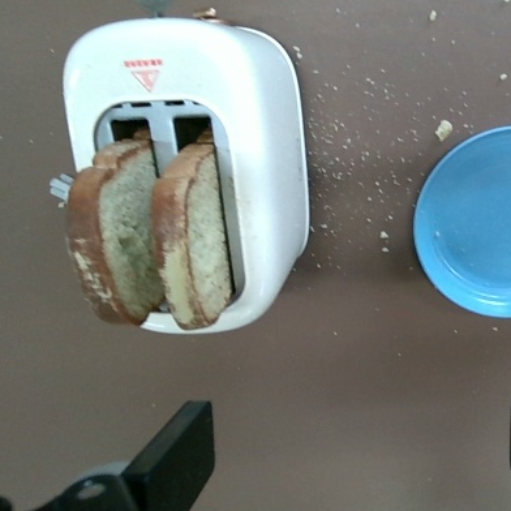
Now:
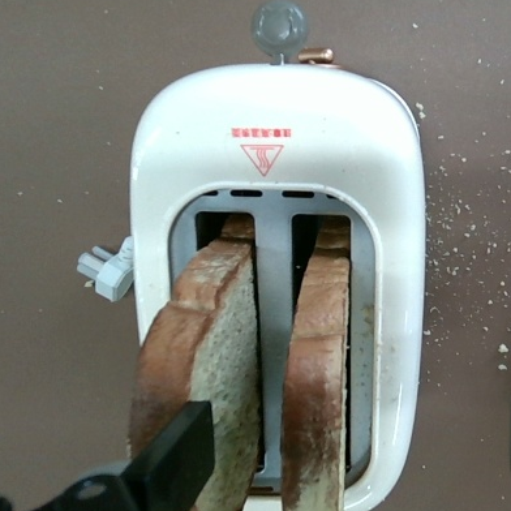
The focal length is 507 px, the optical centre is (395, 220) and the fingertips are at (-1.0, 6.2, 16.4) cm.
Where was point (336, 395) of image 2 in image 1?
[181, 204]
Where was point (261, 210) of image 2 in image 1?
[152, 115]
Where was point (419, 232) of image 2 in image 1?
[262, 126]
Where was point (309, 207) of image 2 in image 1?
[183, 112]
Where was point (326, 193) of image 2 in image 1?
[191, 100]
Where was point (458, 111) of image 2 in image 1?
[326, 50]
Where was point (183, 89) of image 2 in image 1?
[91, 37]
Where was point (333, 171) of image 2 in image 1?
[193, 85]
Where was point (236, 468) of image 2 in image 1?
[147, 277]
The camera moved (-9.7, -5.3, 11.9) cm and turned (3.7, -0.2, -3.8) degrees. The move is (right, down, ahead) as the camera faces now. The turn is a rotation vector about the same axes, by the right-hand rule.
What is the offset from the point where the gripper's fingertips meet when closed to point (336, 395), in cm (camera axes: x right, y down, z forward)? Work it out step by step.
Same point in image 1: (181, 204)
Lens distortion: small
With the camera's turn undone = (181, 204) rotated by (-3.7, 0.2, 3.8) degrees = (184, 223)
Disparity in y = 223 - 395 = -172 px
Pixels from centre = 223 - 220 = 3 px
Depth = (focal length · move down - pixels from centre · move ahead) / disparity = (507 · (-5.3) - 3 · 11.9) / (-172) = (-2687.1 - 35.7) / (-172) = -2722.8 / (-172) = 15.8 cm
Right of the camera = (x - centre x) · depth / focal length = (336 - 395) · 15.8 / 507 = -1.8 cm
Down from the camera = (y - centre y) · depth / focal length = (395 - 220) · 15.8 / 507 = 5.5 cm
Offset = (right, down, depth) - fingertips = (-1.8, 5.5, 15.8) - (-1.0, 6.2, 16.4) = (-0.8, -0.7, -0.6) cm
If I closed now, would that point be between the fingertips? yes
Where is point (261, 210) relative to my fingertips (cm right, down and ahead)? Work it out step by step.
Same point in image 1: (152, 115)
Lens distortion: small
With the camera's turn undone = (152, 115) rotated by (-3.7, 0.2, 3.8) degrees = (163, 133)
Disparity in x = 163 - 261 = -98 px
Pixels from centre = 163 - 395 = -232 px
Depth = (focal length · move right - pixels from centre · move ahead) / disparity = (507 · (-9.7) - (-232) · 11.9) / (-98) = (-4917.9 - (-2760.8)) / (-98) = -2157.1 / (-98) = 22.0 cm
Right of the camera = (x - centre x) · depth / focal length = (261 - 395) · 22.0 / 507 = -5.8 cm
Down from the camera = (y - centre y) · depth / focal length = (210 - 220) · 22.0 / 507 = -0.4 cm
Offset = (right, down, depth) - fingertips = (-5.8, -0.4, 22.0) - (-1.0, 6.2, 16.4) = (-4.8, -6.6, 5.6) cm
If I closed now, would that point be between the fingertips? no
